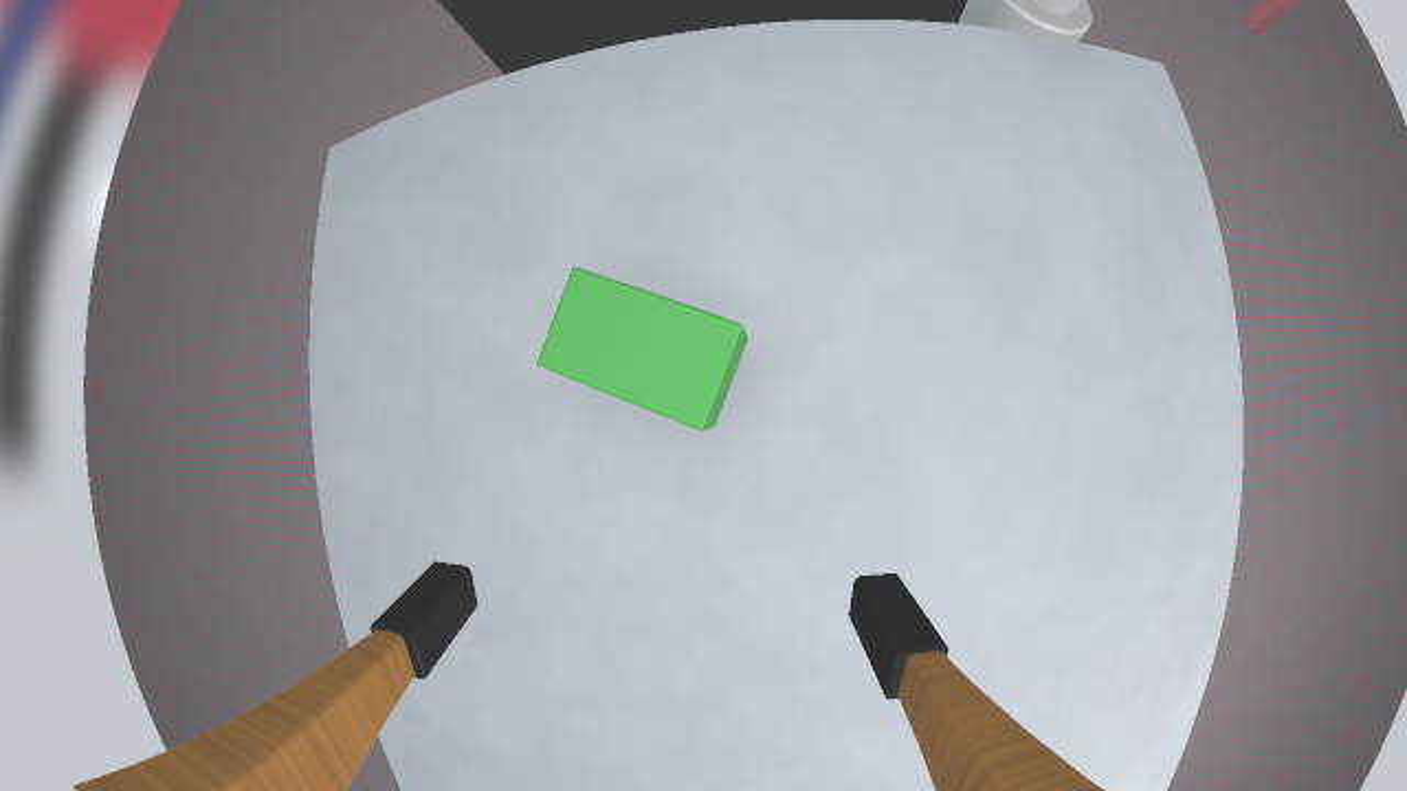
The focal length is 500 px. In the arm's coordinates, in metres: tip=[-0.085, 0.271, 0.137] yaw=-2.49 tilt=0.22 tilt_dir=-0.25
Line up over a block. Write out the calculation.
Block: pixel (645, 348)
Spot straight below the gripper: (725, 483)
Offset right in the picture: about -0.030 m
Offset up in the picture: about 0.067 m
Picture right, in the arm's axes = (cos(yaw), sin(yaw)) = (cos(-2.49), sin(-2.49)) = (-0.795, -0.606)
Picture up, in the arm's axes = (-sin(yaw), cos(yaw)) = (0.606, -0.795)
Move = offset right * picture right + offset up * picture up = -0.030 * (-0.795, -0.606) + 0.067 * (0.606, -0.795) = (0.064, -0.035) m
Target = tip + move = (-0.085, 0.271) + (0.064, -0.035) = (-0.021, 0.236) m
Length of the move = sqrt(0.064^2 + (-0.035)^2) = 0.073 m
Lined up before moving (within 0.02 m)? 0.073 >= 0.02, so no
